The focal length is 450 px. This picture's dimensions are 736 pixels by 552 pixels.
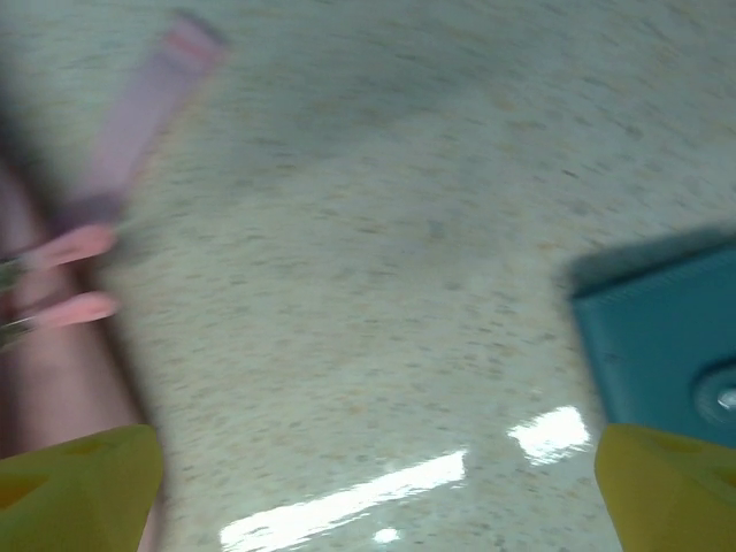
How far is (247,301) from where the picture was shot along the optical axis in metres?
0.21

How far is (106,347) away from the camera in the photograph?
21.8 cm

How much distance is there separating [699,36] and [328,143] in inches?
5.94

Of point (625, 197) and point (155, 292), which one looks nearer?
point (625, 197)

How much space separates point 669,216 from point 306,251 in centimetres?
15.1

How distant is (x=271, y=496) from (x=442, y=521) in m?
0.08

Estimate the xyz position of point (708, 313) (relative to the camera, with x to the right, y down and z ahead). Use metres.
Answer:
(0.131, 0.013, 0.172)

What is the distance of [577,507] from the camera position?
197mm

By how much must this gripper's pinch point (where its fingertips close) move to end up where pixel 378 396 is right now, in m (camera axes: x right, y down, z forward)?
(0.003, 0.018, 0.110)

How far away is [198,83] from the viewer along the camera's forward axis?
0.652 feet

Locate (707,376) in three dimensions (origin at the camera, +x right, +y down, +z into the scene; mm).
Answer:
(130, 37, 171)

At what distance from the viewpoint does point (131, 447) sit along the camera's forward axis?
0.08 meters

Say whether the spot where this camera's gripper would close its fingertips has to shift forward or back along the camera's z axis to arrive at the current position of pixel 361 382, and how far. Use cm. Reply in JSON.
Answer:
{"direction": "forward", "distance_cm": 11.1}

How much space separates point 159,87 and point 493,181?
0.506ft

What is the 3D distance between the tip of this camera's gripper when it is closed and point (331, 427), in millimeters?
121

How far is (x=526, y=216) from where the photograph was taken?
187 millimetres

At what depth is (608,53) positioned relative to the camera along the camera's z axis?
0.580 feet

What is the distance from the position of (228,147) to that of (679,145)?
7.38 inches

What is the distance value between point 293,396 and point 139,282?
0.298 feet

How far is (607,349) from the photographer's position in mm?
178

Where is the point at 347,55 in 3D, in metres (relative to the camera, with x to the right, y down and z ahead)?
(-0.009, -0.095, 0.190)

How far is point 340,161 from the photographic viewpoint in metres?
0.20

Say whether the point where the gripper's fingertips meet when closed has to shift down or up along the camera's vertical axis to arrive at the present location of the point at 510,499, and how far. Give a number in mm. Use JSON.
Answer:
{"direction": "down", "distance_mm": 63}

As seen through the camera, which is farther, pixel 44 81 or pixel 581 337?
pixel 44 81

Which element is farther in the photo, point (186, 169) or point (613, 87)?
point (186, 169)
